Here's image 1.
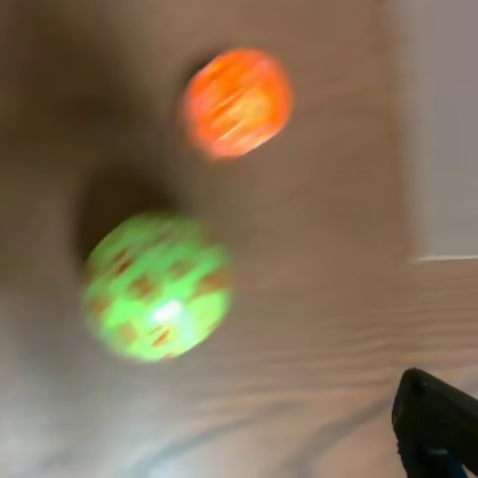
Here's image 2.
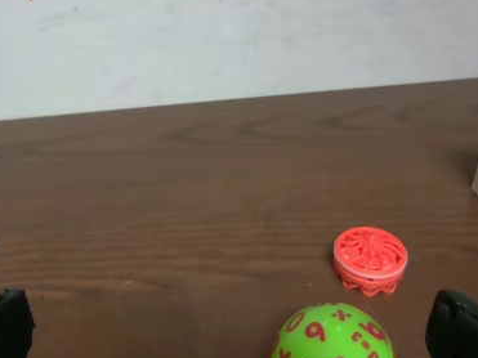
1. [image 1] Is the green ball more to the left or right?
left
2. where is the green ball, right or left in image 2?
right
